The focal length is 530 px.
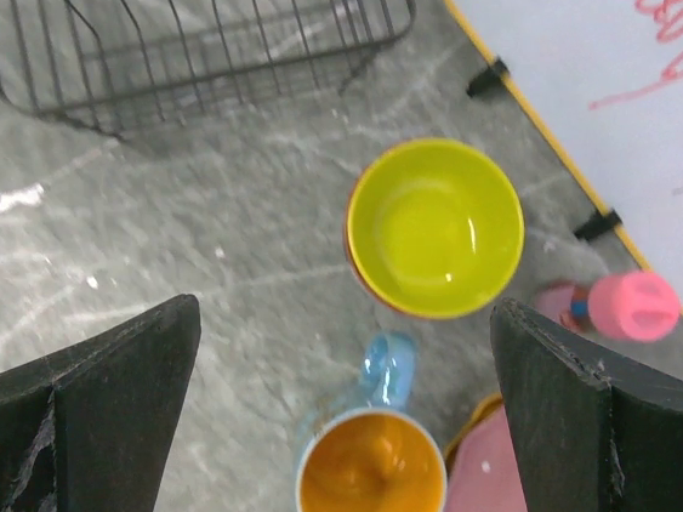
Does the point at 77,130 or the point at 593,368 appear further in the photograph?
the point at 77,130

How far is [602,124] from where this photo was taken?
387 mm

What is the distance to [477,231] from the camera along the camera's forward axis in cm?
36.5

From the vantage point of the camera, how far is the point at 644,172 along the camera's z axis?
383 mm

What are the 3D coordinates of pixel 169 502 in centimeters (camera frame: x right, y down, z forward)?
(-12.4, 17.8, 38.9)

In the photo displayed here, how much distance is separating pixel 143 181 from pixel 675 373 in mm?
461

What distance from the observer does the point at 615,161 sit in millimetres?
392

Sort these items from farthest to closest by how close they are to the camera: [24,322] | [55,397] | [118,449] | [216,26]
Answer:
[216,26], [24,322], [118,449], [55,397]

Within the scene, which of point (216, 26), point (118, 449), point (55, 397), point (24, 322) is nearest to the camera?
point (55, 397)

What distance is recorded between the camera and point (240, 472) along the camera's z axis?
395 mm

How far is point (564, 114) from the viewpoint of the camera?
400 mm

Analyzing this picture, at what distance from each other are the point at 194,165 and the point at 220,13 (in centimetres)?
12.9

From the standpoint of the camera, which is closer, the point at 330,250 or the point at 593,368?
the point at 593,368

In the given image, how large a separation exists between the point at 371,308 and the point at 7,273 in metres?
0.271

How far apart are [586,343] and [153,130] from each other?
1.267 ft

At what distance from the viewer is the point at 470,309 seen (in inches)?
12.88

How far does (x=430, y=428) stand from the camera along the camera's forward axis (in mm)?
409

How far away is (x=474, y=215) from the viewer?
36.3cm

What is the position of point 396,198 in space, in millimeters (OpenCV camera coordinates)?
(39, -41, 368)

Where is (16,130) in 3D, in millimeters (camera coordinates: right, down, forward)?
(-247, -96, 406)

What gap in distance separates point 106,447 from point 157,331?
1.17 inches

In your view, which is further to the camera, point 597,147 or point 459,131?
point 459,131

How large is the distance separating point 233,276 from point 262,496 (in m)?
0.165
